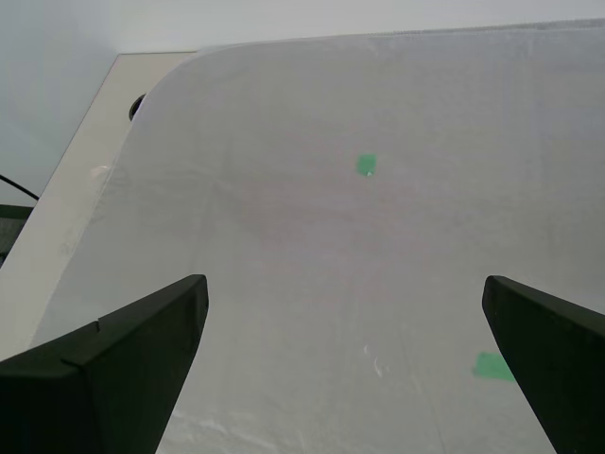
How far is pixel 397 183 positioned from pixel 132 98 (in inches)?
19.11

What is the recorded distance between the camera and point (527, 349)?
87 mm

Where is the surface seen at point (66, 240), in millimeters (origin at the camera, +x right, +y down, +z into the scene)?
(-338, 14, 505)

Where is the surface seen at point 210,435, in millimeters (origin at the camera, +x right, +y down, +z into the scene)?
(-86, 175, 314)

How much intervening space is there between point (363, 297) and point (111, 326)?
11.25 inches

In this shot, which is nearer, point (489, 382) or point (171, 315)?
point (171, 315)

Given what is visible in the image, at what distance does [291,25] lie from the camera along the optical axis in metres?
0.546

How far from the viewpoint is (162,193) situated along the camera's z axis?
17.68 inches

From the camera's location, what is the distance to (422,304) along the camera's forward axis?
32.7 centimetres

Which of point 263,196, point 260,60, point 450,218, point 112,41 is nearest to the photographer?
point 450,218

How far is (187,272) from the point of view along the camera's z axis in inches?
15.39

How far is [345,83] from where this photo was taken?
1.527ft

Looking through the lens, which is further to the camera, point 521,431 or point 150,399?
point 521,431

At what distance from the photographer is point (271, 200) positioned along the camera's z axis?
0.410 m

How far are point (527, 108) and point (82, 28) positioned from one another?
65.2cm

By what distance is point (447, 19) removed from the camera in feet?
1.566

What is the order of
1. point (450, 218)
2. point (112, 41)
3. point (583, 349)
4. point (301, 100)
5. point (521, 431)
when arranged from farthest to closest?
point (112, 41), point (301, 100), point (450, 218), point (521, 431), point (583, 349)

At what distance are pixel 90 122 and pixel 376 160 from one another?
1.640 ft

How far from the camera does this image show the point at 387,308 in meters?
0.331

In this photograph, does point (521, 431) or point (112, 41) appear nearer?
point (521, 431)

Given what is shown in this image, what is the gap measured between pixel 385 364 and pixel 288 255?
0.452 feet

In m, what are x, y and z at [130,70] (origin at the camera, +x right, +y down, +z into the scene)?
(-0.323, -0.287, 0.655)

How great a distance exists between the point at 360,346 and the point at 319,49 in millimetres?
394
